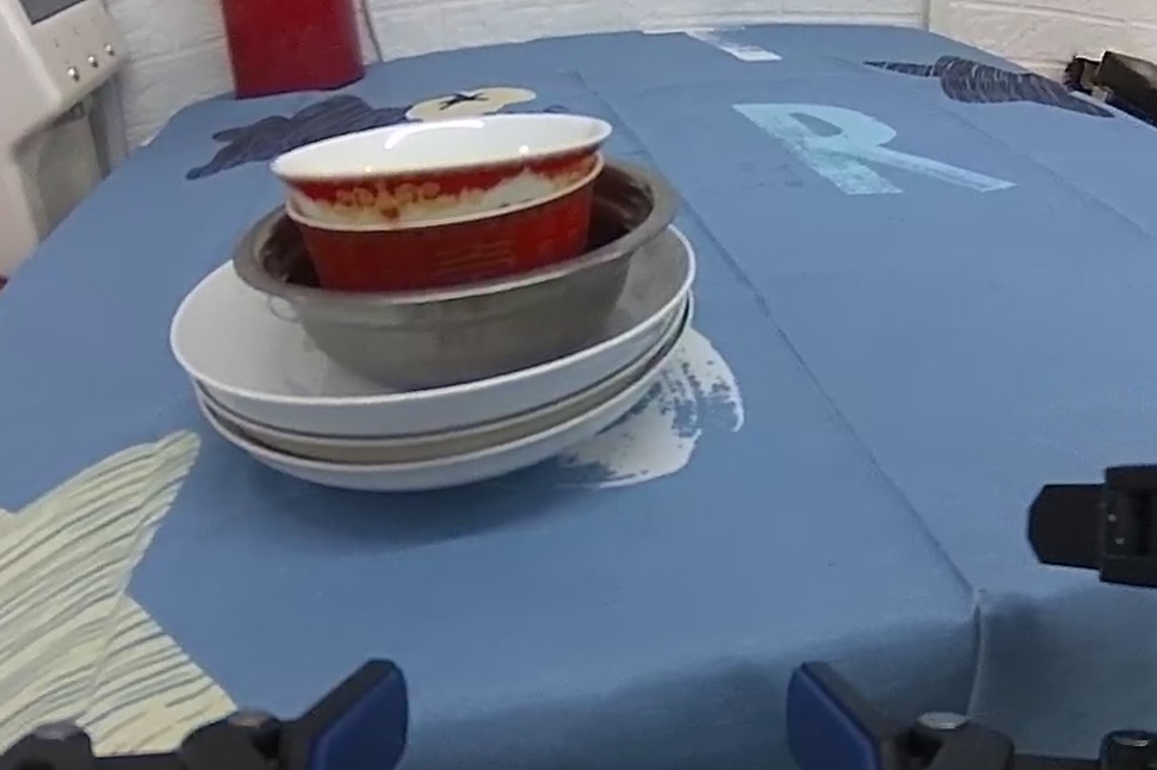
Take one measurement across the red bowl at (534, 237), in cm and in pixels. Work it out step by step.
Real size ~ 8.8 cm
Edges: (312, 259), (589, 220)
Apparent size = sqrt((589 - 312)**2 + (259 - 220)**2) = 280 px
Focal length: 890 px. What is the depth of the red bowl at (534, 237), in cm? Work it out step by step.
Depth = focal length * real size / apparent size = 890 * 8.8 / 280 = 28.0 cm
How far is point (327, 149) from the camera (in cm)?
29.5
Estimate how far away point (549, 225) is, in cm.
26.1
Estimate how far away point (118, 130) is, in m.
0.856
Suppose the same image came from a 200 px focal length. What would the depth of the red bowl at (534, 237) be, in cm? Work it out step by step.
Depth = focal length * real size / apparent size = 200 * 8.8 / 280 = 6.3 cm
